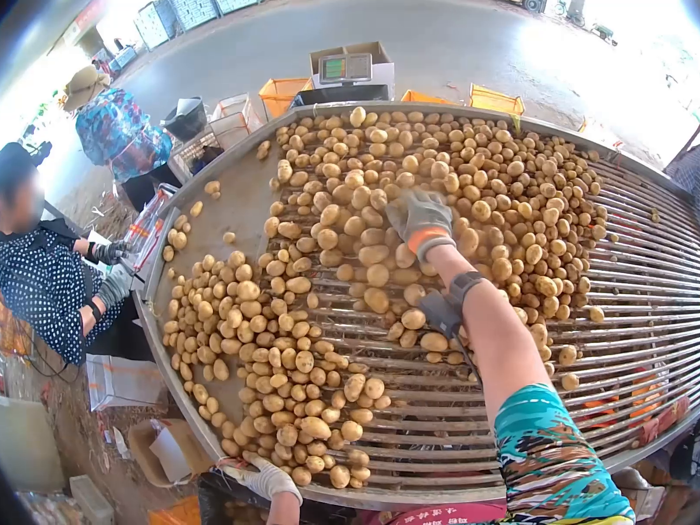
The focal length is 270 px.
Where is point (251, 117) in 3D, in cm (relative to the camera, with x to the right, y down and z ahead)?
(-56.2, -82.1, 128.3)

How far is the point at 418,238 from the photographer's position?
0.47 m

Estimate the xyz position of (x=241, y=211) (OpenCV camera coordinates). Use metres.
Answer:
(-0.303, -0.143, 0.697)

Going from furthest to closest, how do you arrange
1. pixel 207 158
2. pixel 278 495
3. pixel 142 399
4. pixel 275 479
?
pixel 207 158 → pixel 142 399 → pixel 275 479 → pixel 278 495

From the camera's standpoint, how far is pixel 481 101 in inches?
49.75

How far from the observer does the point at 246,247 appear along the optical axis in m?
0.64

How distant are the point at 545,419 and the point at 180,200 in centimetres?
96.6

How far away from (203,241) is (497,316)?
29.21 inches

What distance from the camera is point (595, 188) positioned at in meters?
0.54

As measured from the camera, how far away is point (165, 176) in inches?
51.44

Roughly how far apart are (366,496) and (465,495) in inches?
7.55

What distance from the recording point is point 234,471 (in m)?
0.38

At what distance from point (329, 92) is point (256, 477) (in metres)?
1.36

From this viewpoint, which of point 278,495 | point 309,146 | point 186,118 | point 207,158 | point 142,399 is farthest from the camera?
point 207,158

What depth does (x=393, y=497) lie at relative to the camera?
348 millimetres

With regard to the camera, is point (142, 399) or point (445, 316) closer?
point (445, 316)

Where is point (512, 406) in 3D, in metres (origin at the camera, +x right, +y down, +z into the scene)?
(0.147, 0.130, 0.185)

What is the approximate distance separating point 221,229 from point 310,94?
776 mm

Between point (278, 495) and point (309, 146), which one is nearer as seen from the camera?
point (278, 495)

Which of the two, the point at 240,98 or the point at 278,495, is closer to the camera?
the point at 278,495

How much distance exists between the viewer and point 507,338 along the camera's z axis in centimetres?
24.8

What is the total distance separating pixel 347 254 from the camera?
0.57 meters

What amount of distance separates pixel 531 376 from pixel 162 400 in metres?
1.60
